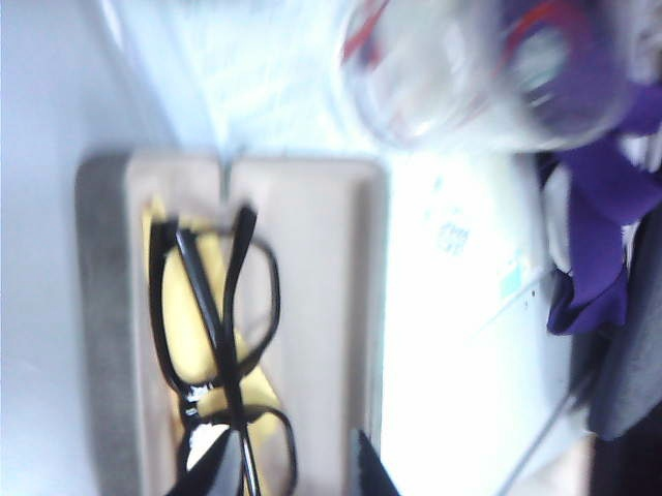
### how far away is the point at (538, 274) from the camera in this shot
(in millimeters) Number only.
338

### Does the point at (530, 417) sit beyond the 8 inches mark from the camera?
yes

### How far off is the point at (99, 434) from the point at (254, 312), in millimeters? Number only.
74

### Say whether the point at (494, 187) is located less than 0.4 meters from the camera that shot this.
yes

